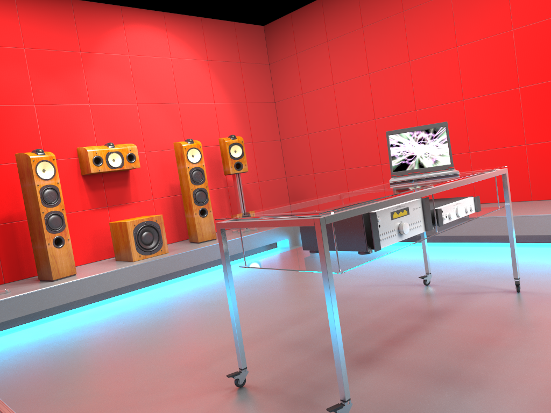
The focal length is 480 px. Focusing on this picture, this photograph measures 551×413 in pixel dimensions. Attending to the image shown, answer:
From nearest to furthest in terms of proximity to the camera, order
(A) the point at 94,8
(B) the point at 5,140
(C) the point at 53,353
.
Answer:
(C) the point at 53,353, (B) the point at 5,140, (A) the point at 94,8

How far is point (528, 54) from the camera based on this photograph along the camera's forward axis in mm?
4064

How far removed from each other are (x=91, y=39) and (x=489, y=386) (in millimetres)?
4511

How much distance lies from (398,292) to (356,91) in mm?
3050

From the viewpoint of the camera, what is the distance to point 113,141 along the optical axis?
4.74 metres

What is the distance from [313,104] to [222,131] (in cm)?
117

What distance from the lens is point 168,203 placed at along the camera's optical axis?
5127mm

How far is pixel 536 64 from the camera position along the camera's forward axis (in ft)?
13.2

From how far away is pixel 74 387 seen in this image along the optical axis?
219 centimetres

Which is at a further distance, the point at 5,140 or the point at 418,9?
the point at 418,9

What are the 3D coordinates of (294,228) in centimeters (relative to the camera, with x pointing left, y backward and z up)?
(-21, -528, -24)

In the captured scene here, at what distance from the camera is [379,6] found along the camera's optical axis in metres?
4.99

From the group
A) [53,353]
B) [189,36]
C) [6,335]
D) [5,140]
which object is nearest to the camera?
[53,353]

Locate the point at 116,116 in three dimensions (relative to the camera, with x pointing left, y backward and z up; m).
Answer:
(1.59, -4.77, 0.90)

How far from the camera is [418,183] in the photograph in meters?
2.17

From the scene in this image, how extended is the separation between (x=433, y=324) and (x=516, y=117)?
8.90 ft

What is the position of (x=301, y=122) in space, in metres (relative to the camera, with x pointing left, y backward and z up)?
(-0.32, -6.03, 1.06)

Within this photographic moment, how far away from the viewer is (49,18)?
4375mm

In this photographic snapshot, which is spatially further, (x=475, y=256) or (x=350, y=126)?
(x=350, y=126)

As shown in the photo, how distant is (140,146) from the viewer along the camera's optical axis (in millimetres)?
4937

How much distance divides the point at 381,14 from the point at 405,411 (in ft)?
14.5

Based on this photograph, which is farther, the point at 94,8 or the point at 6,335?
the point at 94,8

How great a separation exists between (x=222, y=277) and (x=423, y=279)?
1.84 meters
